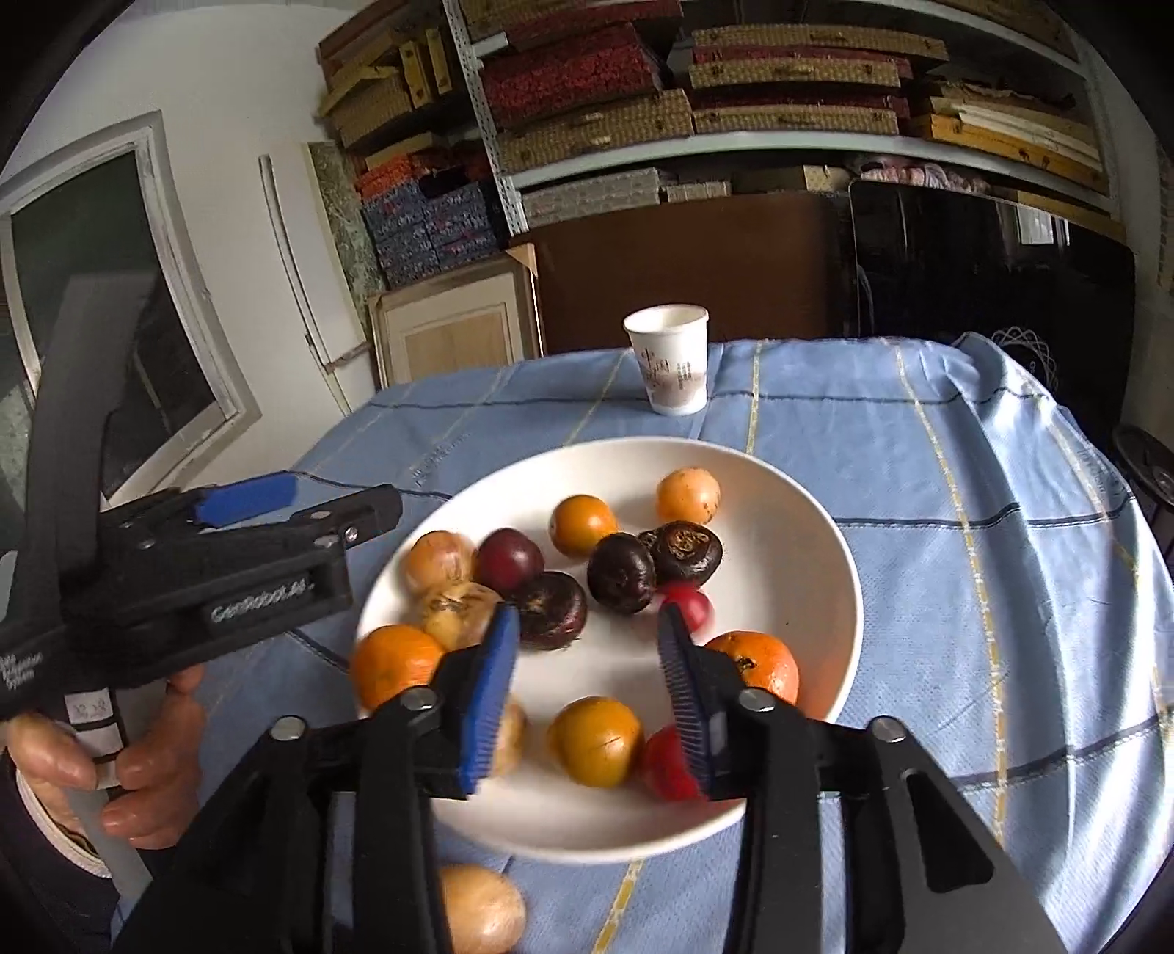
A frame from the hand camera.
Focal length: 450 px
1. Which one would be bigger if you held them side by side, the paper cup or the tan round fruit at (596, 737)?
The paper cup.
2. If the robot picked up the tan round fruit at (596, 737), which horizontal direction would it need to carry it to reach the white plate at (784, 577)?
Right.
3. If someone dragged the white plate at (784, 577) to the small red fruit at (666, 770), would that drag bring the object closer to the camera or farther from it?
Closer.
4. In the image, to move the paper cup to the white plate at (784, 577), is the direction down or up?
Down.
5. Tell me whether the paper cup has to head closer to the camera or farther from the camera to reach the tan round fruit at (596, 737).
Closer.
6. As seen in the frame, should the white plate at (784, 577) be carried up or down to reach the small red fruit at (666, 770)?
Down.
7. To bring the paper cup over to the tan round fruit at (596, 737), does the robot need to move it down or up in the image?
Down.
